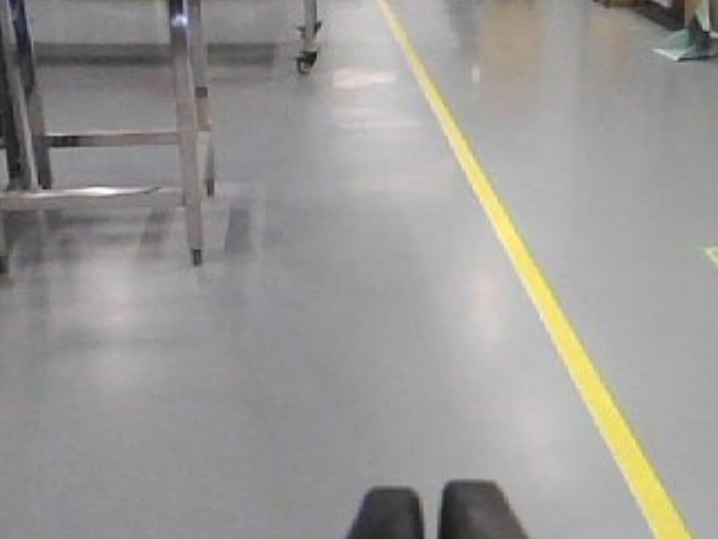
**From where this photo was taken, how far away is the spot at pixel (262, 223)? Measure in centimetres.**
303.0 centimetres.

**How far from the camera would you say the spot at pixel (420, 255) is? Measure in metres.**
2.818 metres.

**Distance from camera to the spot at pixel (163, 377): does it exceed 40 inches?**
Yes.

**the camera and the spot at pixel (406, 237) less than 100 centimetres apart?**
No.

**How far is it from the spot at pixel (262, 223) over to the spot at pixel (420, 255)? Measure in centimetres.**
47.7 centimetres.

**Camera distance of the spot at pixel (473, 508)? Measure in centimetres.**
11.0 centimetres.

